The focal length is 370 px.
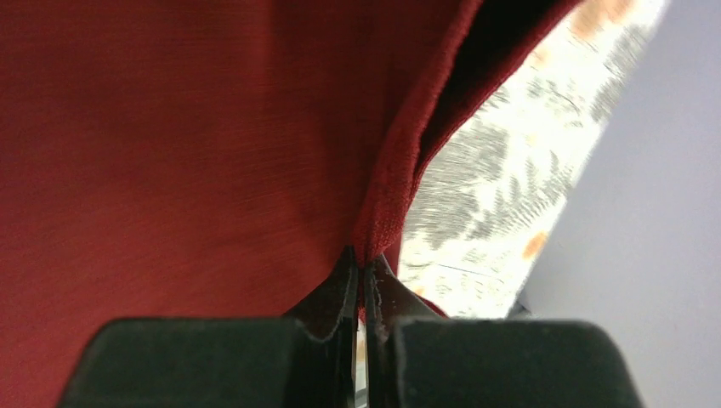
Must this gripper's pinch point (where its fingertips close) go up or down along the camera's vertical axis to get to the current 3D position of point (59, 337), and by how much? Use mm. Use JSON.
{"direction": "down", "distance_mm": 37}

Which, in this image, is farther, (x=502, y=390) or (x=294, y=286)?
(x=294, y=286)

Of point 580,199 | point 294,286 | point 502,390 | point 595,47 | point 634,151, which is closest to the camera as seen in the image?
point 502,390

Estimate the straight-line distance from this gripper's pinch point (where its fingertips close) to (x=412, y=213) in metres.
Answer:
0.114

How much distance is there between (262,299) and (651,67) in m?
0.405

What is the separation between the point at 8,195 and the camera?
122 mm

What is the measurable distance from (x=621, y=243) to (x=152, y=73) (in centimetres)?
48.4

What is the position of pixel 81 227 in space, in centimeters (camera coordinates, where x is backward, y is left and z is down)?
(-13.9, 10.8, 0.7)

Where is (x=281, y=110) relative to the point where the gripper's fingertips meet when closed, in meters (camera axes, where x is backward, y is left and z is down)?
(-0.008, 0.035, -0.060)

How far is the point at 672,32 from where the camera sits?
332 mm

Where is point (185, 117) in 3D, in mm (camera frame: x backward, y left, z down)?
(-141, 69, -35)

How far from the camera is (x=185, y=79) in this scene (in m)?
0.134

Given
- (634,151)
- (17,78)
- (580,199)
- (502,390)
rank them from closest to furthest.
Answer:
(502,390), (17,78), (634,151), (580,199)

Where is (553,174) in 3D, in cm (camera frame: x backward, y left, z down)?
(-34.8, -18.0, -3.2)

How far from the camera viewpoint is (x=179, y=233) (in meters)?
0.163

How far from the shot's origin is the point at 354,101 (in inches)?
6.74

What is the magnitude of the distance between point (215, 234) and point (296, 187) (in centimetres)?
4.4

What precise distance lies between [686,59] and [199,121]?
0.432 m

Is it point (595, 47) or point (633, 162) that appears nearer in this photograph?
point (595, 47)

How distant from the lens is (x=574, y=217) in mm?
461

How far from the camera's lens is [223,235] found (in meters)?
0.175

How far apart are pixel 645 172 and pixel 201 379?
47.9 centimetres

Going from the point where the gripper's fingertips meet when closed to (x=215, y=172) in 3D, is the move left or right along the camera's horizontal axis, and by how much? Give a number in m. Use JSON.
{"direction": "left", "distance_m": 0.063}

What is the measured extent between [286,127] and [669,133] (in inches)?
15.71

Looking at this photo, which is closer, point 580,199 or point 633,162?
point 633,162

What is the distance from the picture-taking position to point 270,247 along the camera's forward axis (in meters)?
0.189

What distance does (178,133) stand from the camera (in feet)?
0.466
